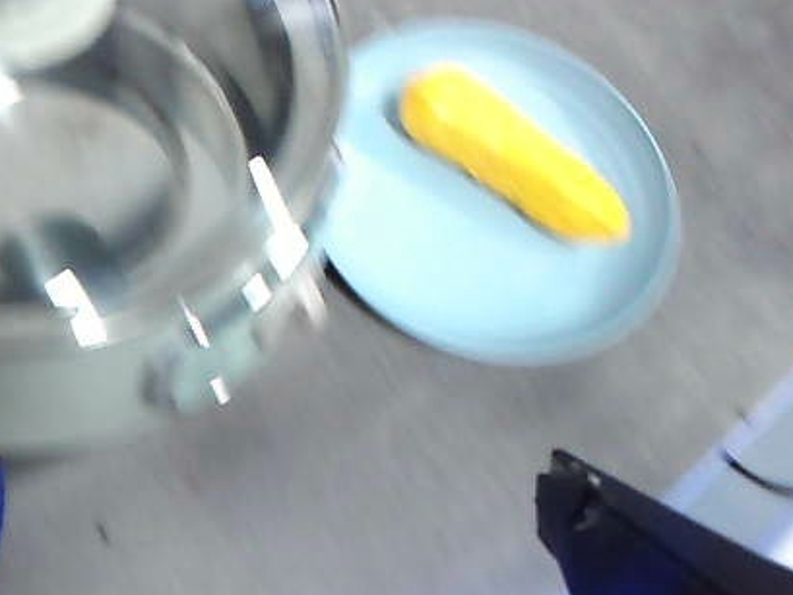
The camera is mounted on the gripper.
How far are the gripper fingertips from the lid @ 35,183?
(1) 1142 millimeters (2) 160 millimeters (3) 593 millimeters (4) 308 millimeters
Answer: 4
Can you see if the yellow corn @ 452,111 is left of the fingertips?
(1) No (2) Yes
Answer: 1
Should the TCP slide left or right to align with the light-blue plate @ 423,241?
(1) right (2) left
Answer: 1
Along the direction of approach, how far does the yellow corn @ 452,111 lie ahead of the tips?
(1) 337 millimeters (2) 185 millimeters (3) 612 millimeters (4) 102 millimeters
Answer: 1
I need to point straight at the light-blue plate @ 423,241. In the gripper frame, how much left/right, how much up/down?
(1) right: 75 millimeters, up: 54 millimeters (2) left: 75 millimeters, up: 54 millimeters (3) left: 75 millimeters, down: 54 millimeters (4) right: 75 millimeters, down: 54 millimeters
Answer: 4
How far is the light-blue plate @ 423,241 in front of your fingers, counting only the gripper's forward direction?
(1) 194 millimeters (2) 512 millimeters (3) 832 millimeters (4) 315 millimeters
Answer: 4
